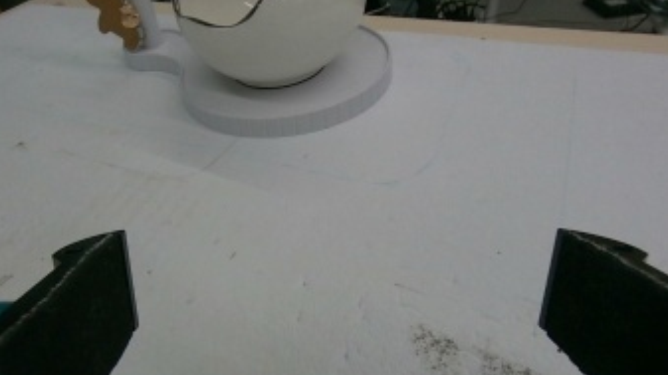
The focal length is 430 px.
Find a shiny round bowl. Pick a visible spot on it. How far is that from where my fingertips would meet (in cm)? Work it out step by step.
Where the fingertips would meet: at (325, 254), depth ~ 11.2 cm
Shiny round bowl: at (266, 36), depth ~ 25.9 cm
Forward = object depth - fingertip depth = 25.9 - 11.2 = 14.7 cm
Right of the fingertips ~ -2.4 cm
Down from the fingertips ~ -12.3 cm
Total distance = sqrt(forward**2 + right**2 + down**2) = sqrt(14.7**2 + (-2.4)**2 + (-12.3)**2) = 19.3 cm
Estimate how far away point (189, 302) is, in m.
0.209
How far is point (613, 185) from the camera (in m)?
0.227
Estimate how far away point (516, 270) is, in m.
0.198
